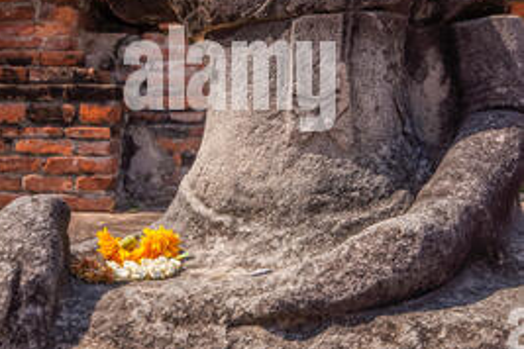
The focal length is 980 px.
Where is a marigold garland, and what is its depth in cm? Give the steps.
Location: (132, 257)
Edge pixels: (71, 267), (179, 249)
Size in the image = √((179 - 71)² + (267 - 249)²) = 109 px
Physical size ≈ 21.5 cm
Distance = focal length × physical size / size in the image = 980 × 21.5 / 109 = 193.3 cm
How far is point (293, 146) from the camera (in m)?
1.972
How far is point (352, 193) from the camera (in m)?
1.937
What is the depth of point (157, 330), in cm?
172.0
